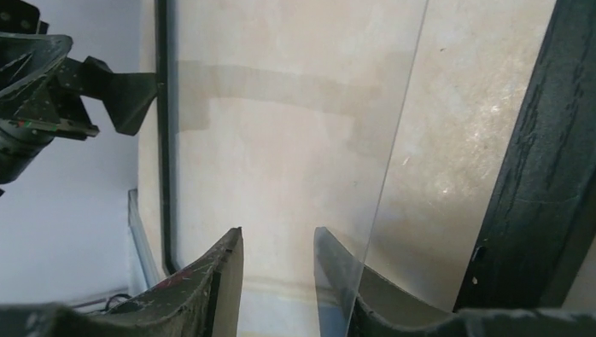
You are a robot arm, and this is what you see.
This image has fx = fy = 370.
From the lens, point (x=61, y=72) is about 35.7 centimetres away.
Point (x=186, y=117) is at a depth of 31.9 centimetres.
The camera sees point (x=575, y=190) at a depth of 8.0 centimetres.
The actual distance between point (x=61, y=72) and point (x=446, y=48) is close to 37.6 centimetres.
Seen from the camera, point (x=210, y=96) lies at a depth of 26.4 centimetres.
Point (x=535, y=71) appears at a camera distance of 8.6 centimetres.
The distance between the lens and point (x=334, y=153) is 15.3 centimetres.
